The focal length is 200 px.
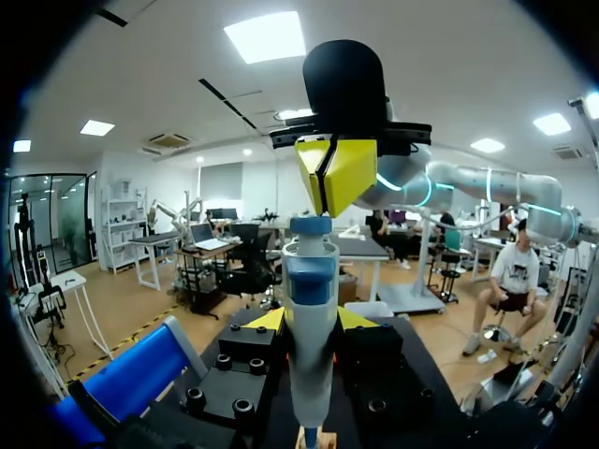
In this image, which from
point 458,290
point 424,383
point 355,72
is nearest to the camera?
point 355,72

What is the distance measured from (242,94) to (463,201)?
20.083 ft

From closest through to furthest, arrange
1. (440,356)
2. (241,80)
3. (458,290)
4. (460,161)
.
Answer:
(440,356)
(241,80)
(458,290)
(460,161)

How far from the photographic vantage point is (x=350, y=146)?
9.2 cm

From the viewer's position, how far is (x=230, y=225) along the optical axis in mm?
4687

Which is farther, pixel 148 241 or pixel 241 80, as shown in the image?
pixel 148 241

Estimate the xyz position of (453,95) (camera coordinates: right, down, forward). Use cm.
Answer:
(171.7, -164.5, 145.2)

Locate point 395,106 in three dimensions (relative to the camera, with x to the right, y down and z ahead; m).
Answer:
(1.182, -1.754, 2.133)

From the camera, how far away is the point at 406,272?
3.531 m

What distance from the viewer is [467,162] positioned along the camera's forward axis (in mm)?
3618

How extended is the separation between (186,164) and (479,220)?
7844 millimetres

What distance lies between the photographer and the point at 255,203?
17.895 feet

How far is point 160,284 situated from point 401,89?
14.244 feet

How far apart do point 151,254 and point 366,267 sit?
3.804 m

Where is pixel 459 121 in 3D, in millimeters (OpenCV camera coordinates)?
(2289, -1724, 2018)

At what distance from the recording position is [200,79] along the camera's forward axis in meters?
1.424

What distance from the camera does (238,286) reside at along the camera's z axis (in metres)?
1.647

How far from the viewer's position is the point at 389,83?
5.311 ft

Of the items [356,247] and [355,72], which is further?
[356,247]

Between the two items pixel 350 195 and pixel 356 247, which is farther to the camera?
pixel 356 247

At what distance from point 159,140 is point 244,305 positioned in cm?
349.0

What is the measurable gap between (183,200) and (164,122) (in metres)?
3.301

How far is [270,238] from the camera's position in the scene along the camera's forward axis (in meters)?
4.081
